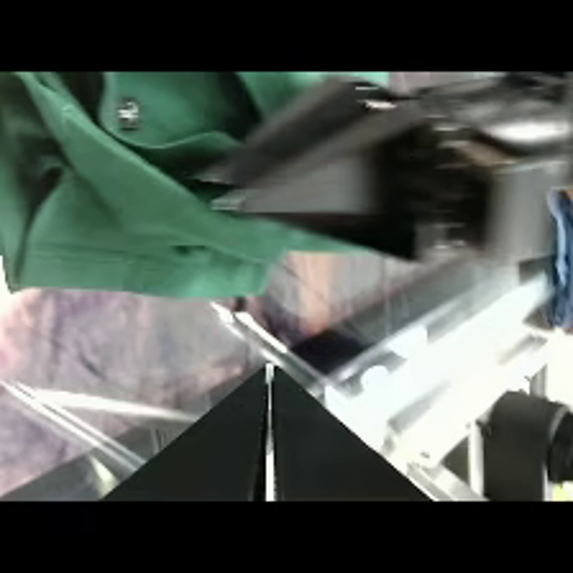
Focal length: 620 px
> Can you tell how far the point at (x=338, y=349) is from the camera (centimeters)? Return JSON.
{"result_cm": 55.6}
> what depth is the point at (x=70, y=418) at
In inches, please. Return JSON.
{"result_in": 15.4}
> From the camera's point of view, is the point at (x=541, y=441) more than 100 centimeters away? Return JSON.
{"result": false}
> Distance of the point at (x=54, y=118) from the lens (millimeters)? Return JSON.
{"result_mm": 281}
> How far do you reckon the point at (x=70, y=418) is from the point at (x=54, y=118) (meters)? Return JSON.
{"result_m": 0.196}
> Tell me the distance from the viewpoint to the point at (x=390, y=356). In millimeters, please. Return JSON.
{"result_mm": 603}
